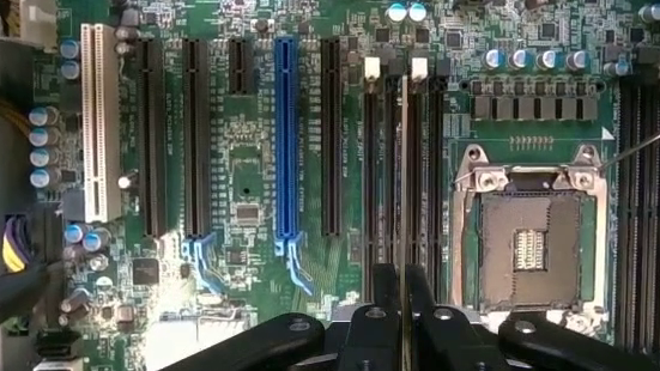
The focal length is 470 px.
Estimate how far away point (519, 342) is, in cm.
9.6
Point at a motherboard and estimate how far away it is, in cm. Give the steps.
Location: (272, 123)
Endpoints: (32, 175), (621, 126)
Size in pixels = √((621 − 32)² + (175 − 126)²) = 591 px
Real size ≈ 27.3 cm
Distance from the camera = focal length × real size / size in pixels = 470 × 27.3 / 591 = 21.7 cm
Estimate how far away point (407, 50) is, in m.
0.221
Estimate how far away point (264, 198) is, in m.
0.221
